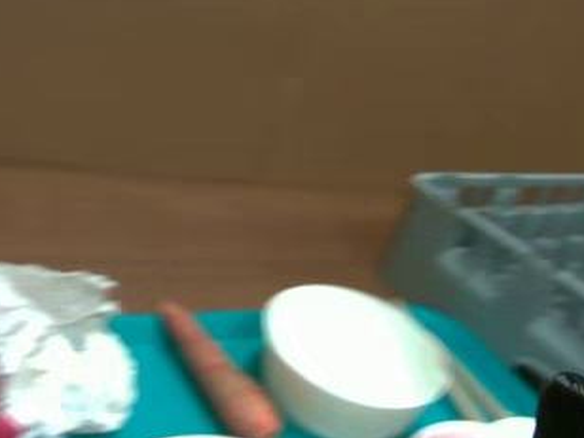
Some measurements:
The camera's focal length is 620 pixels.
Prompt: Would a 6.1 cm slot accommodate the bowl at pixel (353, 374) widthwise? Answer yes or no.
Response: no

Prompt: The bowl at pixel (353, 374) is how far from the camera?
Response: roughly 40.9 cm

